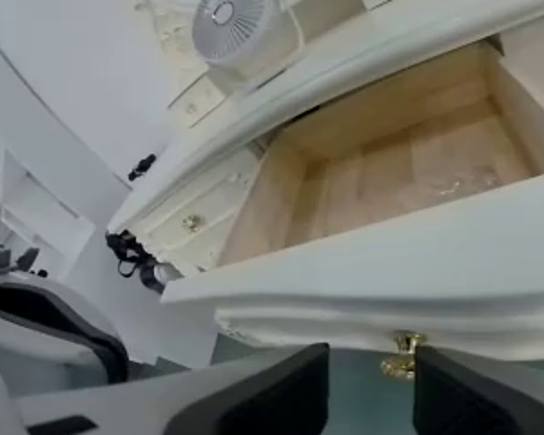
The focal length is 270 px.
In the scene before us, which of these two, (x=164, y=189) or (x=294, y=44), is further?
(x=164, y=189)

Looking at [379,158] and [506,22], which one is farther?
[379,158]

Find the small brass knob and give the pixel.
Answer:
(401, 357)

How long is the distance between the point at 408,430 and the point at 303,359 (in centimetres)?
78.6

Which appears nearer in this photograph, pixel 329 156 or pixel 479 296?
pixel 479 296

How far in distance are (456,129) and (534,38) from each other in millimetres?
138

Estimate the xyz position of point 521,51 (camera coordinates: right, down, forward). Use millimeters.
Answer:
(244, -185, 180)

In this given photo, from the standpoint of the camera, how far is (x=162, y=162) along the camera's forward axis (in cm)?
69.4

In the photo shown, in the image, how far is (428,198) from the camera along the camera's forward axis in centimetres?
23.8

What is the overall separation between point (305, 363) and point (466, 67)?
355 mm

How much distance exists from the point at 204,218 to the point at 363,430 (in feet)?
2.393

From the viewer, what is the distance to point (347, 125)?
0.366 meters

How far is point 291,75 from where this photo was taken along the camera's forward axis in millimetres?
356

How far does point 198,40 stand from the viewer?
16.20 inches

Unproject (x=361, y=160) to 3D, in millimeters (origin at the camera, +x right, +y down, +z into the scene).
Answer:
(118, -79, 355)

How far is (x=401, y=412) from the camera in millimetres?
609

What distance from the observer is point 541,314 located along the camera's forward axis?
0.212 feet

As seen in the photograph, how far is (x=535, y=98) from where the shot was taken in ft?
0.393
